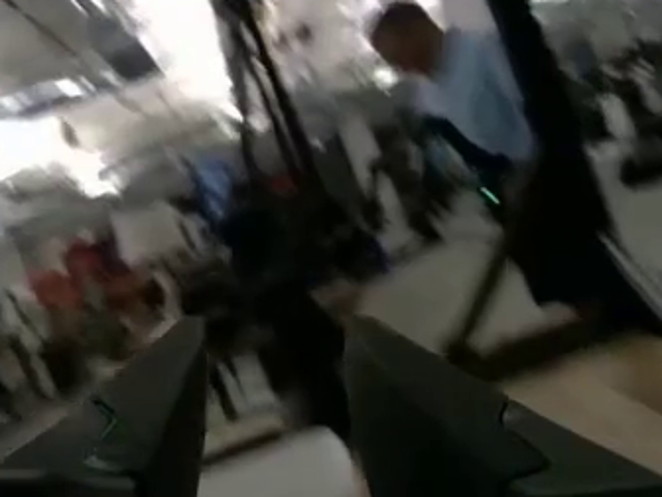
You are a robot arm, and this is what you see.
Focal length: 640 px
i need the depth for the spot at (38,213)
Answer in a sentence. Its depth is about 5.05 metres.
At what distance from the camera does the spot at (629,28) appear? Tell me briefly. 5.11 metres.
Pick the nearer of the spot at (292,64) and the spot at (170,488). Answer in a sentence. The closer one is the spot at (170,488).
